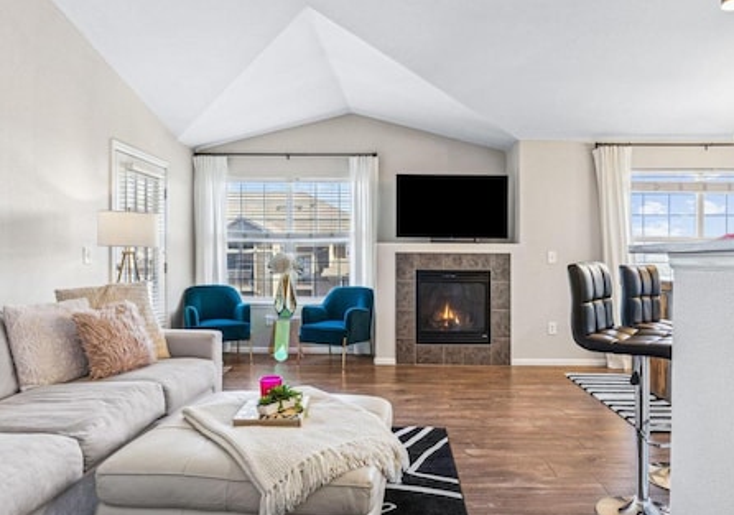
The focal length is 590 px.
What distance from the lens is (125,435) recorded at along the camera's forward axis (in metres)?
2.49

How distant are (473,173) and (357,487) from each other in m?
5.25

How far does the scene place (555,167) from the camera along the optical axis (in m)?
6.07

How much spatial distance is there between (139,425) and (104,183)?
2.50m

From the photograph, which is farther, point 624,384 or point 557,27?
point 624,384

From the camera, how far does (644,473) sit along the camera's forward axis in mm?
2456

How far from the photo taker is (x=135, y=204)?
5.12 meters

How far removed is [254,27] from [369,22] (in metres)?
0.84

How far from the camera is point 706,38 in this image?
4.16m

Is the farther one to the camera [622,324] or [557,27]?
[557,27]

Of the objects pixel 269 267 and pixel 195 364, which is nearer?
pixel 195 364

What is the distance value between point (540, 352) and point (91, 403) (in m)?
4.62

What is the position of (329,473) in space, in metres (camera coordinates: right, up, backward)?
(-0.12, -0.69, -1.86)

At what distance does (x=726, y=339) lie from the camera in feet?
5.00

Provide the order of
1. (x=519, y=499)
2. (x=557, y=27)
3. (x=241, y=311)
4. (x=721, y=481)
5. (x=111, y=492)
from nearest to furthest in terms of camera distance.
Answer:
(x=721, y=481) → (x=111, y=492) → (x=519, y=499) → (x=557, y=27) → (x=241, y=311)

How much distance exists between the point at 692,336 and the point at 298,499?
49.9 inches

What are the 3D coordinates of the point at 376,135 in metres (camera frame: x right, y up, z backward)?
(0.10, 1.36, -6.73)

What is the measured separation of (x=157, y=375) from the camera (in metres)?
3.16

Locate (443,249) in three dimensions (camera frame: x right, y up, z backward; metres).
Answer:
(0.79, 0.08, -6.14)

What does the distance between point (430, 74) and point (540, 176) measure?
179 centimetres

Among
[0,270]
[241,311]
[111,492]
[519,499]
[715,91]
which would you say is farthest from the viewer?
[241,311]

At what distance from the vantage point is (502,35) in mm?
4236

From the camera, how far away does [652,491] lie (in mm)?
2726
